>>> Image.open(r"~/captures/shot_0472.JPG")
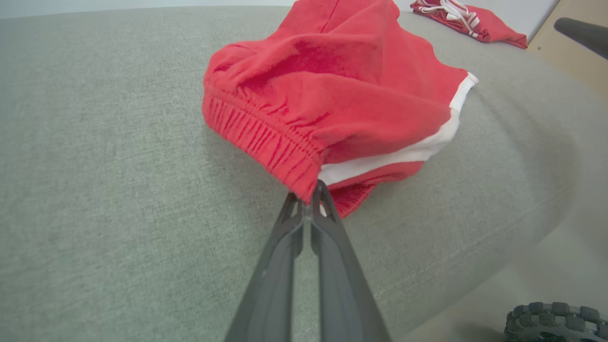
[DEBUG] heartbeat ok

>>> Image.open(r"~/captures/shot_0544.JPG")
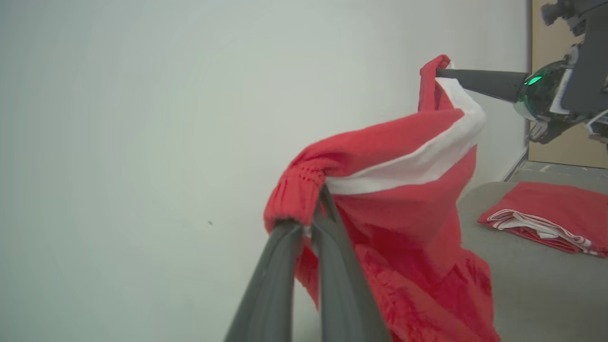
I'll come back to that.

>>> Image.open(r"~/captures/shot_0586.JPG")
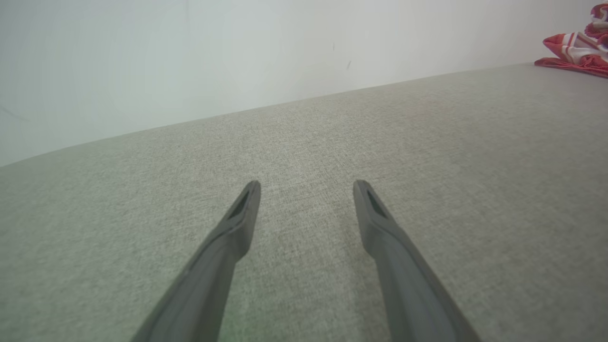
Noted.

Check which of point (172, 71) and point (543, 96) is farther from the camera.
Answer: Point (172, 71)
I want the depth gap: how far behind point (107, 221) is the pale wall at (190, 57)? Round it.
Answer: Approximately 25 centimeters
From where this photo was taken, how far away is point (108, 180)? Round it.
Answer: Approximately 17 centimeters
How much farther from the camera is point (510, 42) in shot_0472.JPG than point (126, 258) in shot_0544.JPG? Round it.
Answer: 12 centimeters
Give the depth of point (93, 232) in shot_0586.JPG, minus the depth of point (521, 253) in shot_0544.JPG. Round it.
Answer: -32 centimeters
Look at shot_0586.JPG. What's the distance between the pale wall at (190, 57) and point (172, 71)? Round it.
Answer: Approximately 4 centimeters
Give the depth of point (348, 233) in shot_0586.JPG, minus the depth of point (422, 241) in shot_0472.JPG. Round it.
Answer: -6 centimeters
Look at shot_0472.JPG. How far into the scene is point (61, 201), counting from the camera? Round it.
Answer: Approximately 13 centimeters
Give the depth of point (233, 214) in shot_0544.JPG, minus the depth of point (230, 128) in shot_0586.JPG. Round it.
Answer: 17 centimeters
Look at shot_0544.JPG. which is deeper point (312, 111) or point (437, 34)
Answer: Point (437, 34)
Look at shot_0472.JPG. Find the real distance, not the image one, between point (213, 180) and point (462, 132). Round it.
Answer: Approximately 24 centimeters
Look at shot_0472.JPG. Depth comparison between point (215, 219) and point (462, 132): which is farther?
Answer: Point (462, 132)
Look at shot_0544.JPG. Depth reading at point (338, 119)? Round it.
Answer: Approximately 51 centimeters
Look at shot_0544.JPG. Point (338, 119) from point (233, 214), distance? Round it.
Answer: Approximately 30 centimeters
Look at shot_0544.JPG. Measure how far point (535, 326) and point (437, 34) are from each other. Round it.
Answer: Approximately 75 centimeters
